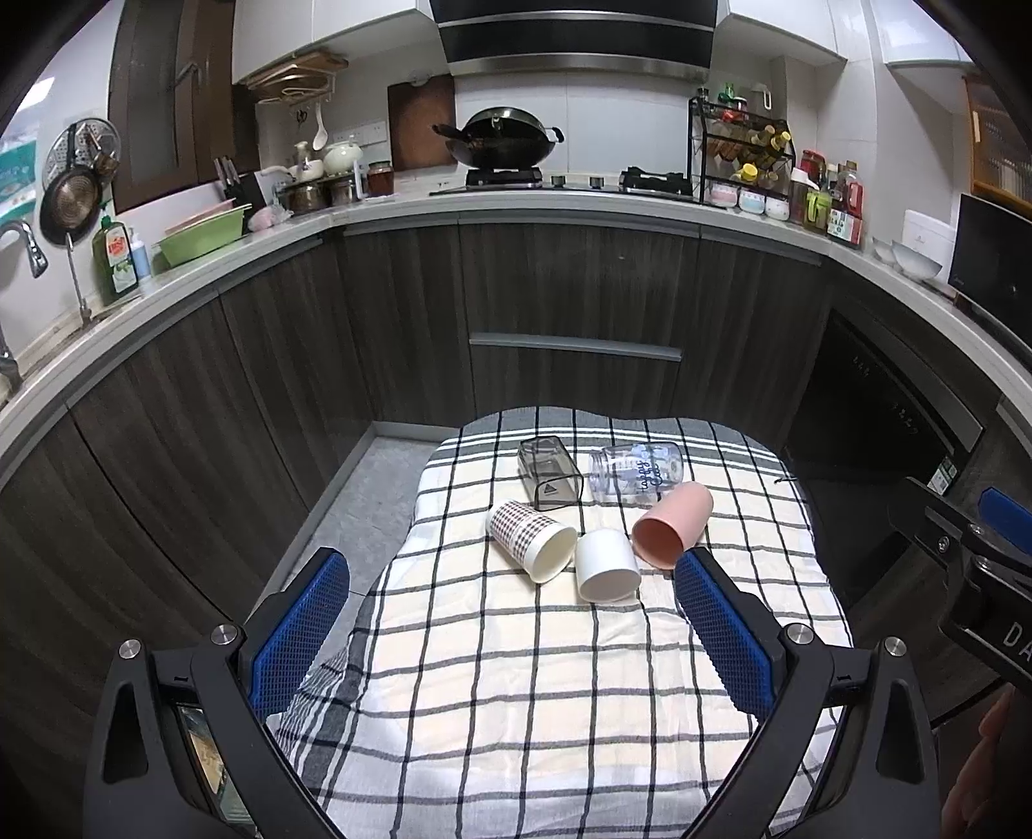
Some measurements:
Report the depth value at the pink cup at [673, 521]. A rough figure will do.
41 cm

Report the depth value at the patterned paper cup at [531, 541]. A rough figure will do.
41 cm

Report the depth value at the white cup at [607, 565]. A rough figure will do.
38 cm

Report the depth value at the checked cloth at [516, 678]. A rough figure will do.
34 cm

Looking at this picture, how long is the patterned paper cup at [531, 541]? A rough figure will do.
10 cm

